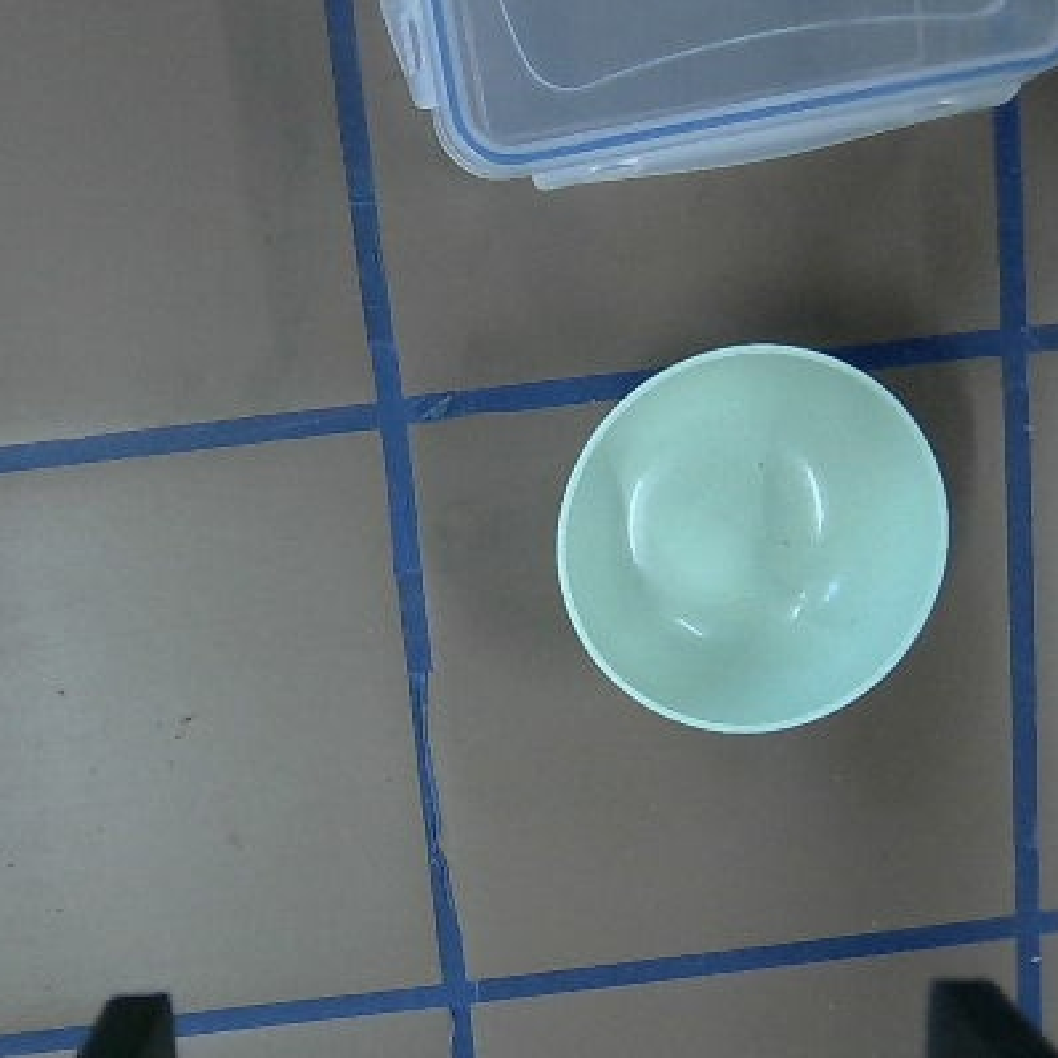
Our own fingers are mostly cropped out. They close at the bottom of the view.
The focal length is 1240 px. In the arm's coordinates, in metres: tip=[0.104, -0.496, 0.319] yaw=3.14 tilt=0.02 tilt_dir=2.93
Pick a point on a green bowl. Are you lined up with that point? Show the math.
Green bowl: pixel (756, 535)
Going straight down, the gripper lands at: (466, 620)
Error right in the image ≈ 0.112 m
Error up in the image ≈ 0.031 m
Image right, in the arm's axes = (cos(yaw), sin(yaw)) = (cos(3.14), sin(3.14)) = (-1.000, 0.002)
Image up, in the arm's axes = (-sin(yaw), cos(yaw)) = (-0.002, -1.000)
Move = error right · image right + error up · image up = 0.112 · (-1.000, 0.002) + 0.031 · (-0.002, -1.000) = (-0.112, -0.031) m
Goal = tip + move = (0.104, -0.496) + (-0.112, -0.031) = (-0.008, -0.527) m
Distance to move = √((-0.112)² + (-0.031)²) = 0.116 m
Lined up (within 0.02 m)? 0.116 ≥ 0.02, so no
